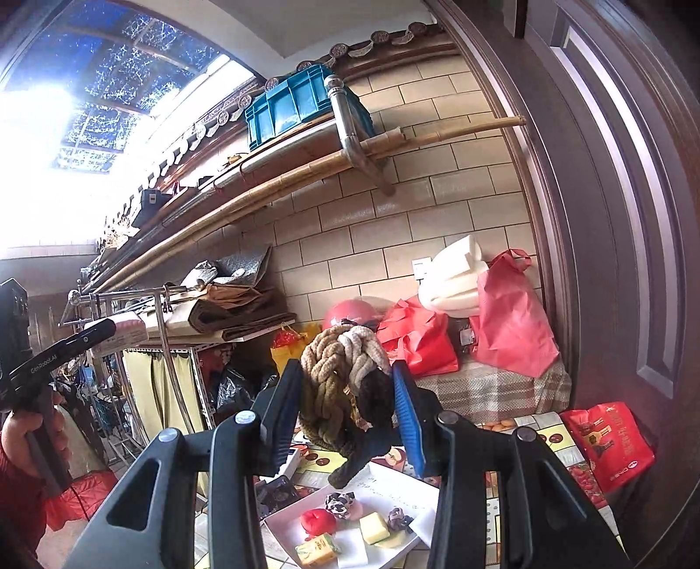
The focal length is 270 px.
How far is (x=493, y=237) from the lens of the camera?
99.3 cm

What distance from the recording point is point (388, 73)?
1055mm

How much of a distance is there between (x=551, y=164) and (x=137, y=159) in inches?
152.74

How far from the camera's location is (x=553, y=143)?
540 millimetres

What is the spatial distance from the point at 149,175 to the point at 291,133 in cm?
176.0

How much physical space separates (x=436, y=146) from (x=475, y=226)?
1.321 ft

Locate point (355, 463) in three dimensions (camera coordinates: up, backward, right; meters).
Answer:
(-0.076, -0.106, 0.004)

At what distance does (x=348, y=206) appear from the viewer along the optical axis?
121.8 centimetres

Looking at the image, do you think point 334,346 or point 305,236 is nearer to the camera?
point 334,346

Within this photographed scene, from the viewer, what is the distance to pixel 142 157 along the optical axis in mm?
2199

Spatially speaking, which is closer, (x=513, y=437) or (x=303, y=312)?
(x=513, y=437)

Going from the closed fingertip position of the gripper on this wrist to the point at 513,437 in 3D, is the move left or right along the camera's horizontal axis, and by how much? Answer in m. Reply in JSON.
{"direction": "right", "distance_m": 0.048}

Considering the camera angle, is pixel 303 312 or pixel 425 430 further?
pixel 303 312

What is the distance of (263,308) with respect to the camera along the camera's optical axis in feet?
4.045

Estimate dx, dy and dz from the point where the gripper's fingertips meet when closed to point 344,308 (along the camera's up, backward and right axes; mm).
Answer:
(-13, -938, -10)

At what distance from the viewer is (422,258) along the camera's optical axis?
43.99 inches

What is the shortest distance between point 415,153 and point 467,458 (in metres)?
1.259

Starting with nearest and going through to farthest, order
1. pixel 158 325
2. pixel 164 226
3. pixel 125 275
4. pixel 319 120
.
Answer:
pixel 319 120 < pixel 158 325 < pixel 164 226 < pixel 125 275

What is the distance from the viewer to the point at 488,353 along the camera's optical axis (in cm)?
73.7

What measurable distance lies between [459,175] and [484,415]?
95.2cm

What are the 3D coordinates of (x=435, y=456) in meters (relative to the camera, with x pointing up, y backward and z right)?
(-0.044, -0.062, 0.024)

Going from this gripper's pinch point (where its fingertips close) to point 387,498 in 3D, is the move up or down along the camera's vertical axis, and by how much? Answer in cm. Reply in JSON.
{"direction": "down", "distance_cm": 41.3}

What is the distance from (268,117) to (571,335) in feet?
4.172

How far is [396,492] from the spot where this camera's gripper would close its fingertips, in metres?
0.550

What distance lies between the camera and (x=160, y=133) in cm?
203.3

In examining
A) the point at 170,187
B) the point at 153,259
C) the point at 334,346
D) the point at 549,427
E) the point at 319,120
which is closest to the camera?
the point at 334,346

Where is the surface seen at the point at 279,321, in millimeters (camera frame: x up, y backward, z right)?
(-121, -1242, -318)
